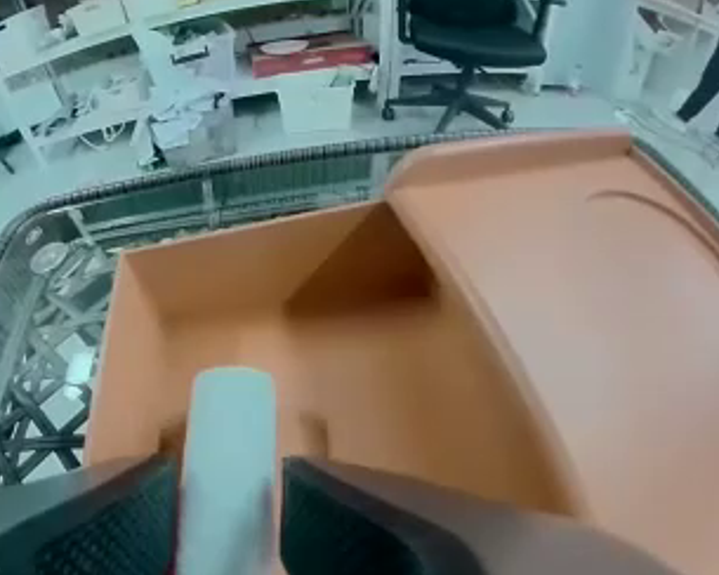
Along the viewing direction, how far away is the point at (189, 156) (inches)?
56.9 in.

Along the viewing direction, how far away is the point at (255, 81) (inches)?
65.2 in.

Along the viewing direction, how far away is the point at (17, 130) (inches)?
66.1 in.

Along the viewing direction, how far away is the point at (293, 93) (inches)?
60.8 in.

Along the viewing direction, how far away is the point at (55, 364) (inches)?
6.3 in.

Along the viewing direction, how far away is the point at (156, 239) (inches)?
9.4 in.

